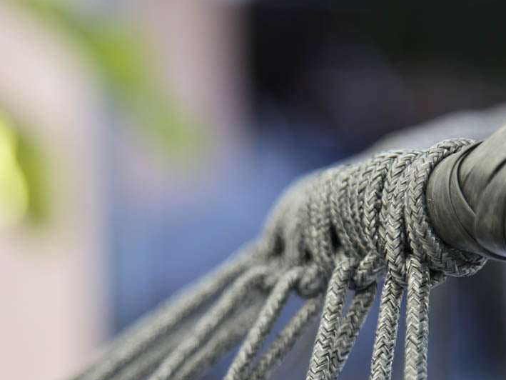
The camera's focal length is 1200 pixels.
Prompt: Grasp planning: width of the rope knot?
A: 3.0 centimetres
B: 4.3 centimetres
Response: A: 3.0 centimetres

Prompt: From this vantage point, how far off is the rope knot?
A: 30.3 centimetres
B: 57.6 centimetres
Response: A: 30.3 centimetres

